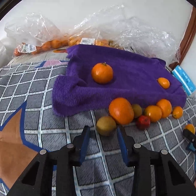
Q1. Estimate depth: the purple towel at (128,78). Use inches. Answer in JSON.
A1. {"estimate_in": 8.7}

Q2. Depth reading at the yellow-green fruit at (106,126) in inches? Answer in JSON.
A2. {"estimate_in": 4.4}

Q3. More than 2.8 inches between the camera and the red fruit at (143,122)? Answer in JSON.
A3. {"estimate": true}

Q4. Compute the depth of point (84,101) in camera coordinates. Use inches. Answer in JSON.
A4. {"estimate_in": 4.9}

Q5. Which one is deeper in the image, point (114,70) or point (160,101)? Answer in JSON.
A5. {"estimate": "point (114,70)"}

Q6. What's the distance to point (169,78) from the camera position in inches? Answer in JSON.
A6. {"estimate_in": 10.1}

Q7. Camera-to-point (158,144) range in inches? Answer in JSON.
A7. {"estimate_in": 4.7}

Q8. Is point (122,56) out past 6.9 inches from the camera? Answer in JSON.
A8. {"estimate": true}

